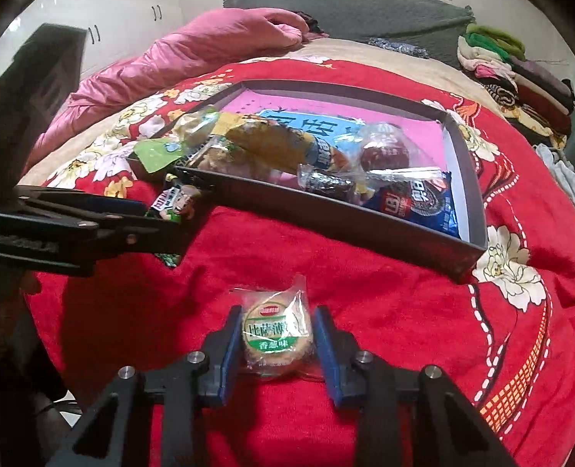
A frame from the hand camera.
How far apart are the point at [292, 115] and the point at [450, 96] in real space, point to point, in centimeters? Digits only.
43.1

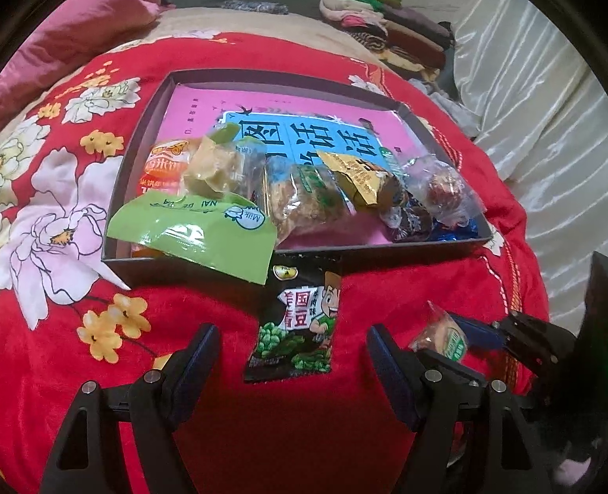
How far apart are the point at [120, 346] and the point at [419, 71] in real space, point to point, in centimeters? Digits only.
191.2

